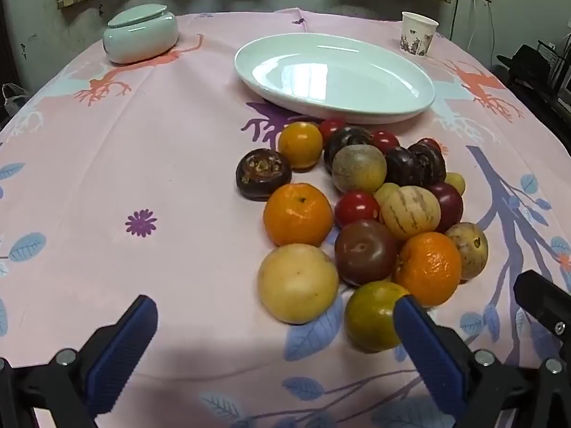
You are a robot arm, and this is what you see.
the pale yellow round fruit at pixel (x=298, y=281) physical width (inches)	2
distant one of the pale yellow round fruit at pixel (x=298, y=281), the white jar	white jar
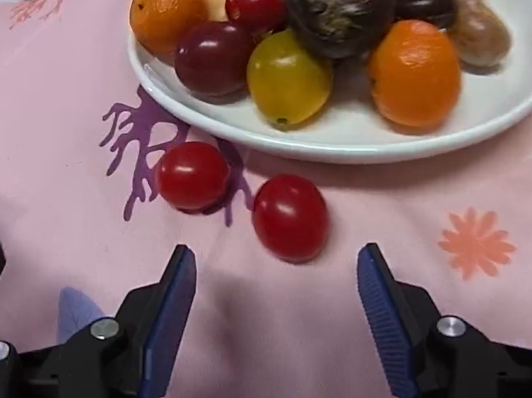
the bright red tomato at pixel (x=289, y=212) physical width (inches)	1
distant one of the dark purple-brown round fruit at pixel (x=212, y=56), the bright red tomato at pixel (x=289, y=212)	dark purple-brown round fruit
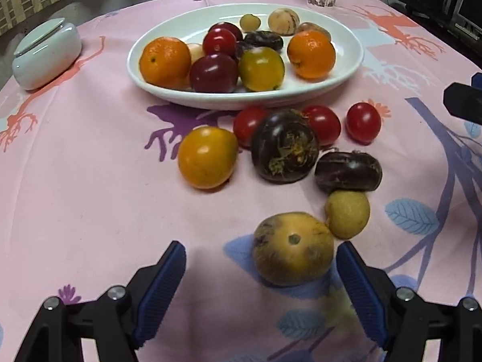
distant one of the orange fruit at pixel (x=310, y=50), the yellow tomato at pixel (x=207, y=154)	orange fruit
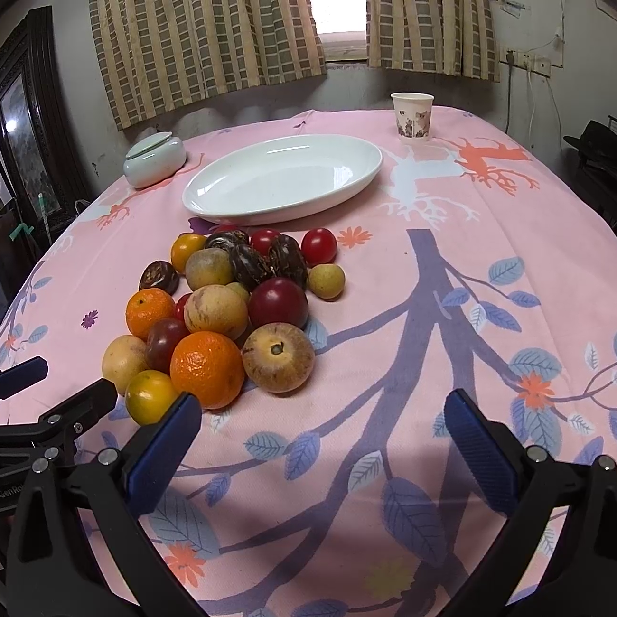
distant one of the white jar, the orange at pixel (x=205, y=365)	white jar
